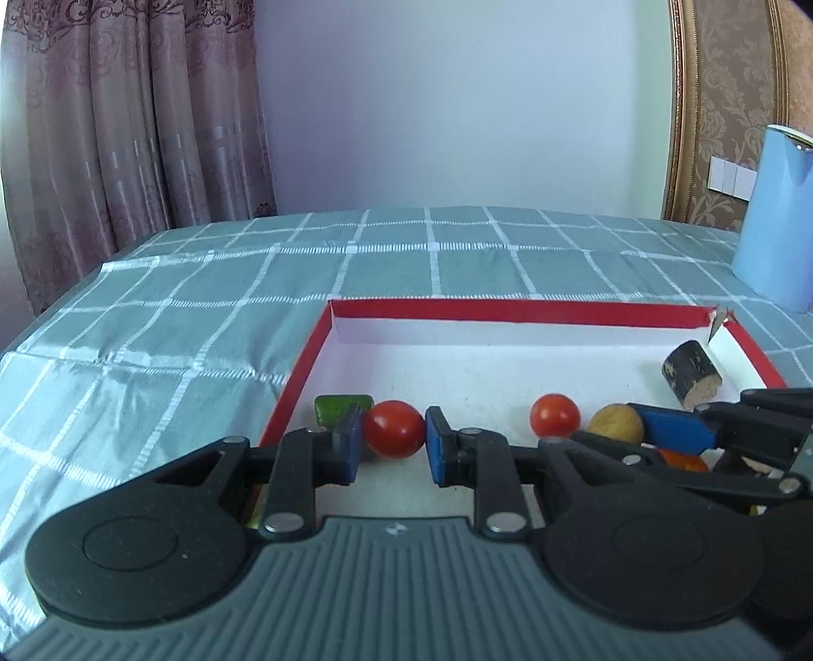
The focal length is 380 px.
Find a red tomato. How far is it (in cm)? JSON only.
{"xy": [394, 425], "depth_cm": 14.0}
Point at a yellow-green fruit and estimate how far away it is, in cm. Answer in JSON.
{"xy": [616, 421], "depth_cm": 14.2}
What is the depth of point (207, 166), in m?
0.957
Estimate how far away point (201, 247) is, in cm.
47.3
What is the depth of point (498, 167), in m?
0.962
